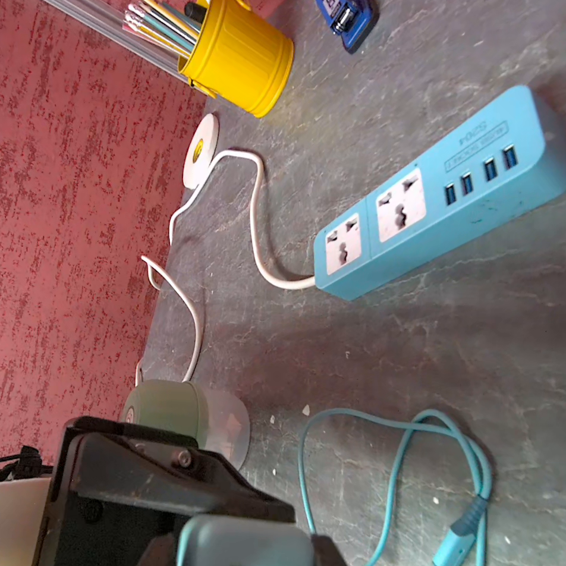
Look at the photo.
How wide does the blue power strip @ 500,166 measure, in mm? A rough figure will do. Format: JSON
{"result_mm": 57}
